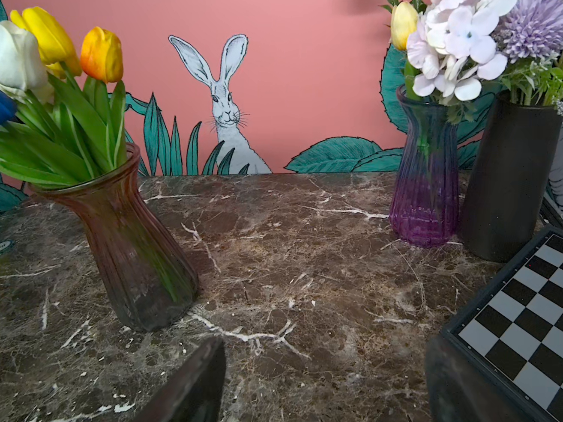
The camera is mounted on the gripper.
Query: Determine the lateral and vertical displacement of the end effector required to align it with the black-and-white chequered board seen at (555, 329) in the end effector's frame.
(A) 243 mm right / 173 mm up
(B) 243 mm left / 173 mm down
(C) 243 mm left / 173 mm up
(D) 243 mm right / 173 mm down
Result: (D) 243 mm right / 173 mm down
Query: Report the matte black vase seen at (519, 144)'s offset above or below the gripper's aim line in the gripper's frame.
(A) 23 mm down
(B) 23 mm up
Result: (A) 23 mm down
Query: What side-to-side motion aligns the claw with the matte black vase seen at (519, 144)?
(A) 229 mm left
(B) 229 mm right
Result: (B) 229 mm right
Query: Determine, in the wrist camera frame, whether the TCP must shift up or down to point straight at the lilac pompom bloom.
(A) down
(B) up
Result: (B) up
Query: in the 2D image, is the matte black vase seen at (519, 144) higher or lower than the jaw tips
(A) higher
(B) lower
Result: (A) higher
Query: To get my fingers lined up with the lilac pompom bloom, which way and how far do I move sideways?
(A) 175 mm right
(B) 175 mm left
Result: (A) 175 mm right
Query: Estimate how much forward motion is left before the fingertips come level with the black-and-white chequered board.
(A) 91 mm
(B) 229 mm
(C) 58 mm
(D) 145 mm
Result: (D) 145 mm
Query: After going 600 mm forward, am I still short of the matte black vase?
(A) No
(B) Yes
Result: (A) No
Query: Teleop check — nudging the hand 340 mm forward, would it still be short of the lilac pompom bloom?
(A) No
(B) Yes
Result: (A) No
